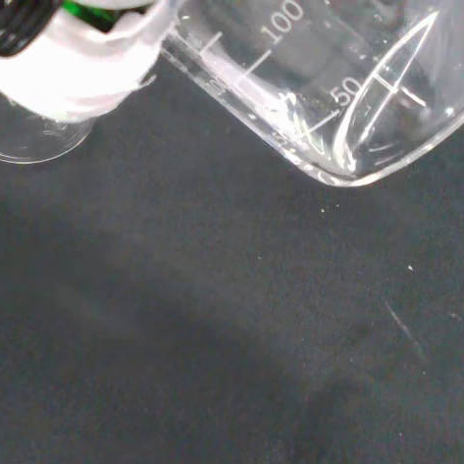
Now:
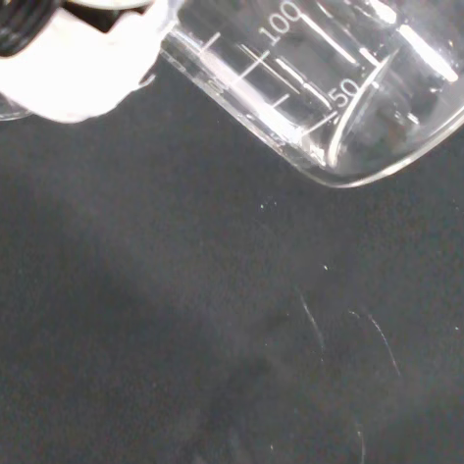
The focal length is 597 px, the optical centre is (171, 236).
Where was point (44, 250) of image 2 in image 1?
[91, 282]
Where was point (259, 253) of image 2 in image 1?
[327, 260]
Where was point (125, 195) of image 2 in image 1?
[169, 217]
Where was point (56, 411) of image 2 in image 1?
[118, 451]
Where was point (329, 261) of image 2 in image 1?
[413, 260]
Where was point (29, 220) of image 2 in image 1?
[73, 253]
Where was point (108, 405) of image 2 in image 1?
[175, 441]
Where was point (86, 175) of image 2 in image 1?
[127, 202]
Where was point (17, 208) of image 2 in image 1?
[60, 243]
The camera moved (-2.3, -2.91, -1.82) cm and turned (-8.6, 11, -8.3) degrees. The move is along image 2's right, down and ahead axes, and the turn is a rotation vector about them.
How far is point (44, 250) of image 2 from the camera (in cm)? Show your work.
Same point in image 1: (91, 282)
Lens distortion: small
With the camera's turn undone = (91, 282) rotated by (8.6, -11, 8.3) degrees = (-30, 171)
Shift in y = 171 - 250 = -79 px
Pixels from centre = 171 - 236 = -65 px
Depth = (focal length * move down - pixels from centre * move ahead) / shift = (597 * (-2.91) - (-65) * (-1.82)) / (-79) = (-1737.27 - 118.3) / (-79) = -1855.57 / (-79) = 23.5 cm
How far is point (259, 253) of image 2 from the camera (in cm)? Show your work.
Same point in image 1: (327, 260)
Lens distortion: small
With the camera's turn undone = (327, 260) rotated by (8.6, -11, 8.3) degrees = (211, 184)
Shift in y = 184 - 253 = -69 px
Pixels from centre = 184 - 236 = -52 px
Depth = (focal length * move down - pixels from centre * move ahead) / shift = (597 * (-2.91) - (-52) * (-1.82)) / (-69) = (-1737.27 - 94.64) / (-69) = -1831.91 / (-69) = 26.5 cm
